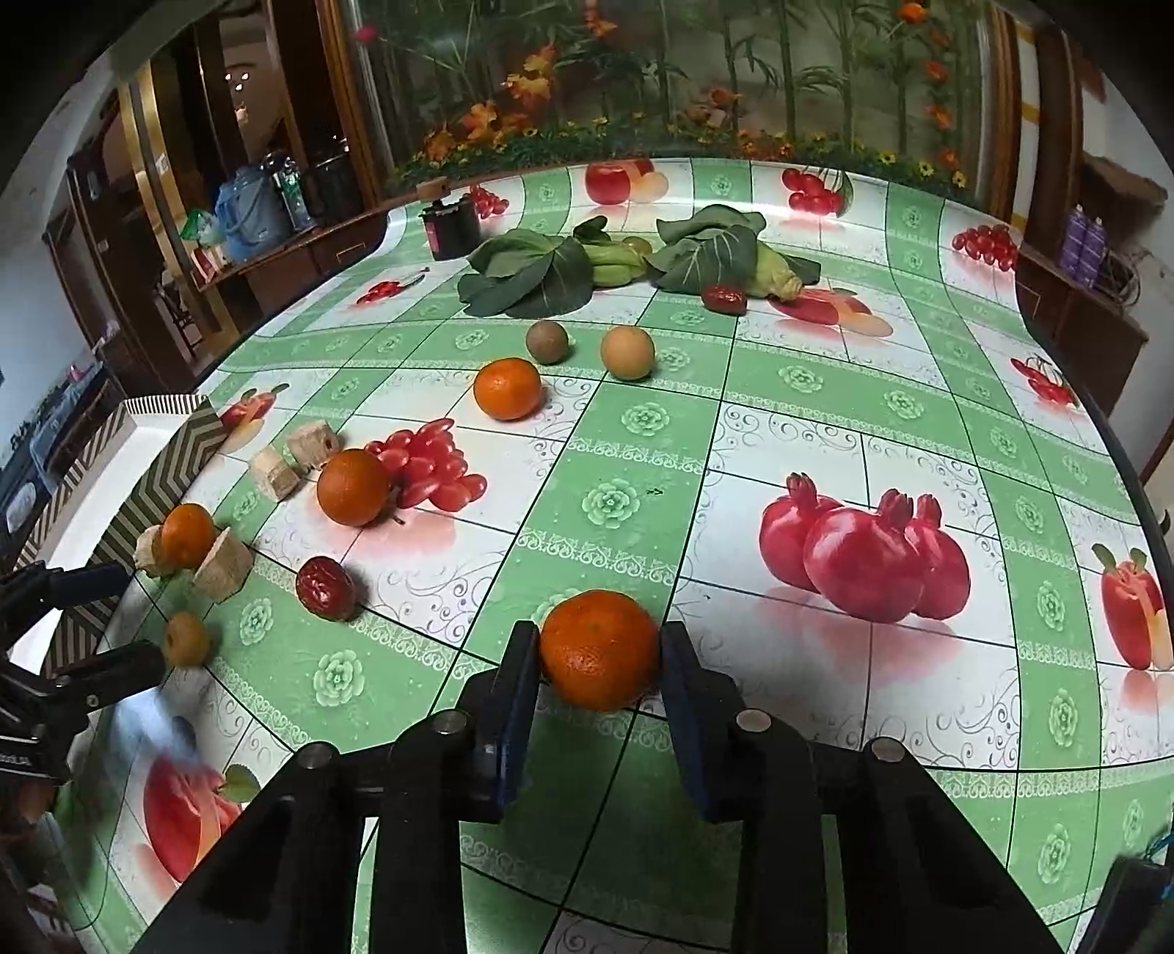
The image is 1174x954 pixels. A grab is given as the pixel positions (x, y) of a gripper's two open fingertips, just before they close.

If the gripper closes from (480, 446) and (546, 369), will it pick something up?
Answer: Yes

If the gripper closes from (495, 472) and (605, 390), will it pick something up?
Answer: No

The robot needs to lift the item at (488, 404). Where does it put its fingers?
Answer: [[458, 444], [564, 372]]

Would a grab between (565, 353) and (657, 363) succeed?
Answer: No

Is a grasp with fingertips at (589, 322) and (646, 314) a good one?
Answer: No

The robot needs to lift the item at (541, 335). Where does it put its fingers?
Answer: [[509, 354], [593, 355]]

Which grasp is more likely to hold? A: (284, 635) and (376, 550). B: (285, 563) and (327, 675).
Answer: A

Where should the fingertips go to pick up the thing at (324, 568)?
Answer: [[298, 638], [369, 554]]

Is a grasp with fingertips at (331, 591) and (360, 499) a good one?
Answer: No

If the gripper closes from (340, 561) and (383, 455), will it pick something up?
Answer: Yes

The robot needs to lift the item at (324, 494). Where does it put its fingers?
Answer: [[315, 541], [412, 467]]

